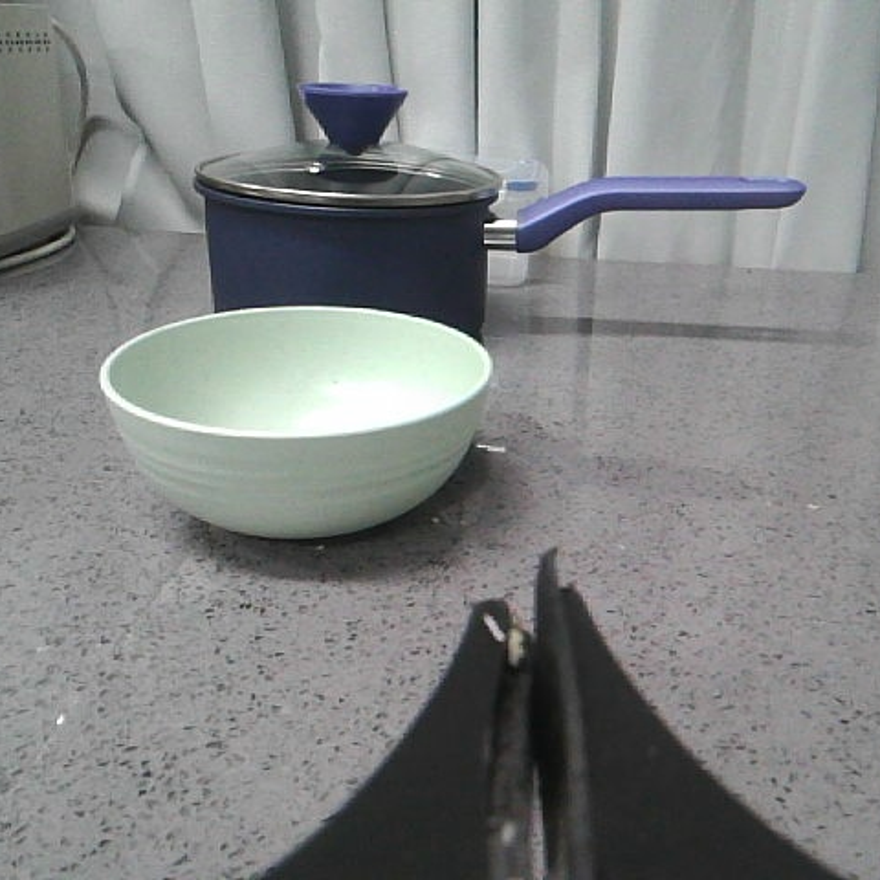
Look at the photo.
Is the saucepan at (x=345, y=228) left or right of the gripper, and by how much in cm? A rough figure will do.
9cm to the left.
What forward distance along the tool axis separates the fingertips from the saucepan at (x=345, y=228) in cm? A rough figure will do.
35cm.
